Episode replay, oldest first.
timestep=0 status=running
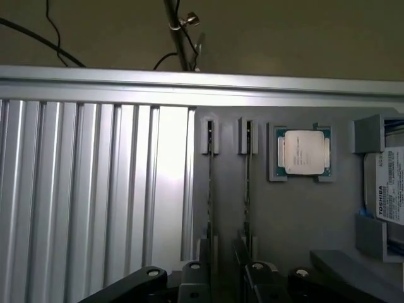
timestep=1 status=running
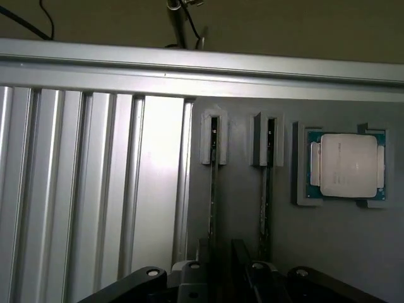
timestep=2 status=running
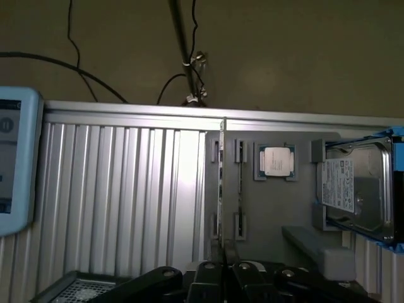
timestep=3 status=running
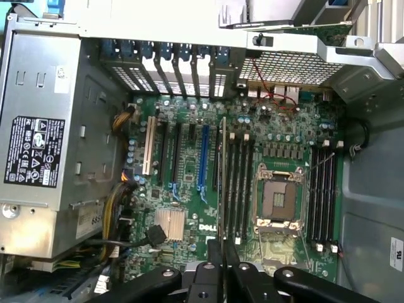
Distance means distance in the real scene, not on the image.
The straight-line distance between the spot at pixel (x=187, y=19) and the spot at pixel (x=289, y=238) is 38.4 cm.
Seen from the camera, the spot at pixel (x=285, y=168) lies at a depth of 37.0 cm.
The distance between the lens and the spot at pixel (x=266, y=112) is 37.4 cm.
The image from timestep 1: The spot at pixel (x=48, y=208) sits 19.1 cm from the camera.
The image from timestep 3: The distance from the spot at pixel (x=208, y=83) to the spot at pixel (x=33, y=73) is 19.0 cm.
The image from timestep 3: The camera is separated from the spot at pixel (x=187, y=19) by 41.2 cm.
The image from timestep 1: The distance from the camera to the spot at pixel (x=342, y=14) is 107.4 cm.
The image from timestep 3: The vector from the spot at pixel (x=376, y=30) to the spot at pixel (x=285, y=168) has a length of 27.5 cm.
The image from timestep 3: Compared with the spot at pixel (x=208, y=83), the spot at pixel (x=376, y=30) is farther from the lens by 8.1 cm.
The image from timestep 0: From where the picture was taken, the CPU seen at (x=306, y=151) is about 23.4 cm away.
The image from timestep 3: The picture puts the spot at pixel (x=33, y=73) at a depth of 23.5 cm.
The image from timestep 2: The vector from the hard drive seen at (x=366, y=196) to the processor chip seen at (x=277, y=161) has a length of 12.9 cm.
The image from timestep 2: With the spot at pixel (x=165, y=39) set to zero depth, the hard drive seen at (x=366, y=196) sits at -102.7 cm.
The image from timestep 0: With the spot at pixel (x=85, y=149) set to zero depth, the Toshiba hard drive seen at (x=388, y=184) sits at -5.9 cm.
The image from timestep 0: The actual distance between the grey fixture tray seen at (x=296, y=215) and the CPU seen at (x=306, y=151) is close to 6.3 cm.
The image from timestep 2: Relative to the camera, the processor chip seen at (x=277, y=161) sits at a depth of 36.0 cm.
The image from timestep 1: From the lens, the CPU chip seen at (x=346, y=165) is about 16.2 cm away.
